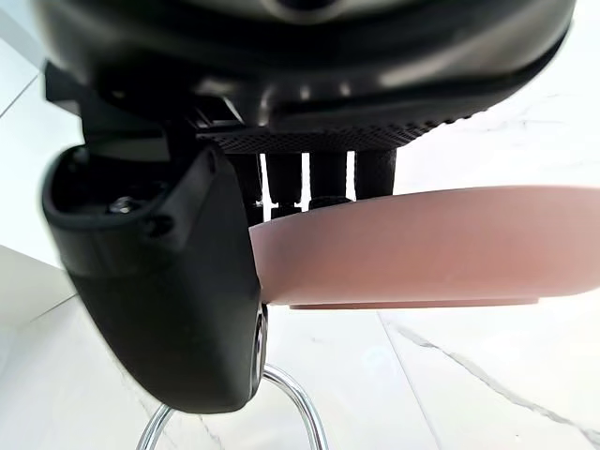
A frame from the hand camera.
How far back from the lens is the spot at (x=256, y=321), in meters? Tell me briefly. Answer: Roughly 0.077 m from the viewpoint.
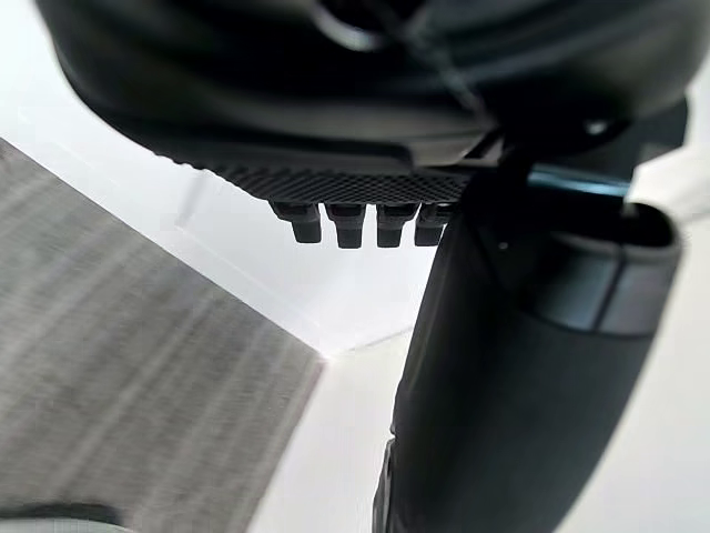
How far back from the lens is the spot at (x=91, y=233), in meters? Tell me briefly. Answer: Roughly 0.552 m from the viewpoint.
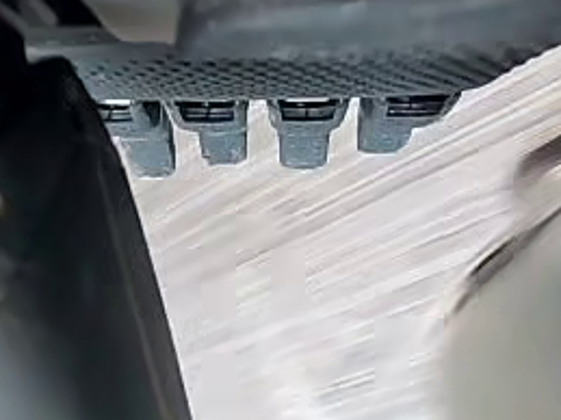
How far back from the lens is the spot at (x=449, y=141), in meters? Tell me briefly. Answer: Roughly 0.593 m from the viewpoint.
